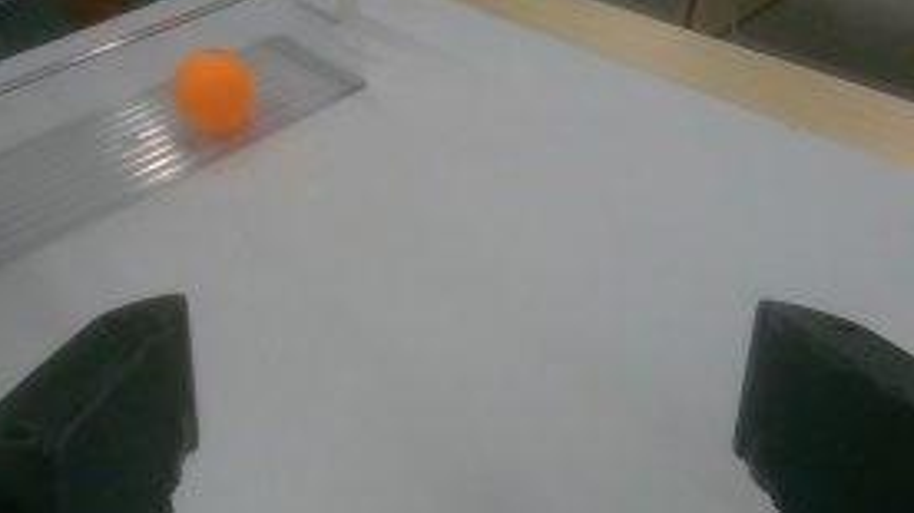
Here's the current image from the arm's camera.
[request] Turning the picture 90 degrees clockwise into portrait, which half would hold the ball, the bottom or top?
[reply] top
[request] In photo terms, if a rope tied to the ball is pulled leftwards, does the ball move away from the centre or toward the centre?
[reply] away from the centre
